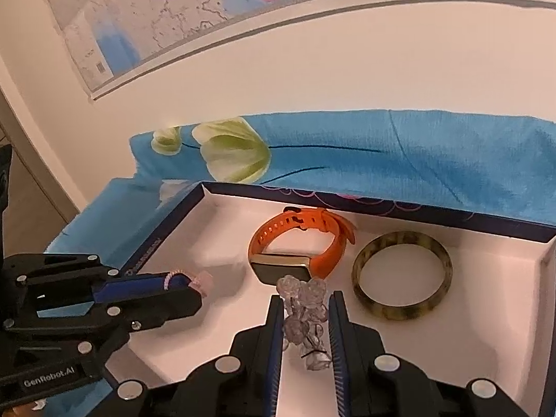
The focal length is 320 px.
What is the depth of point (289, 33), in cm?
24.7
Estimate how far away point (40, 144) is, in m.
0.915
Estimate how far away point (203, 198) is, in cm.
29.8
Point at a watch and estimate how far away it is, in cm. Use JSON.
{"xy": [269, 266], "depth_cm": 19.8}
